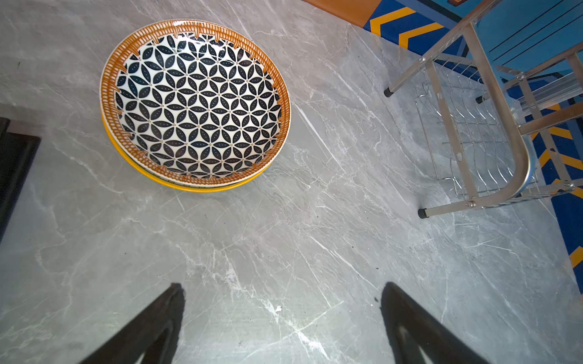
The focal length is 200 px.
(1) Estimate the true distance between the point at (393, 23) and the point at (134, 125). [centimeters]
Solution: 54.7
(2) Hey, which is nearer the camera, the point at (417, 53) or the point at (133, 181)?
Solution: point at (133, 181)
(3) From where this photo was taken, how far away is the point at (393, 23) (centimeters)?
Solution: 46.1
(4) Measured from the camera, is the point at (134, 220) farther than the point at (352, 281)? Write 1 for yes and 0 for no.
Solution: 0
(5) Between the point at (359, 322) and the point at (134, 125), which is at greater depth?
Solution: point at (359, 322)
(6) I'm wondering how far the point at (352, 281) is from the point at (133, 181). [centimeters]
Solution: 30.2
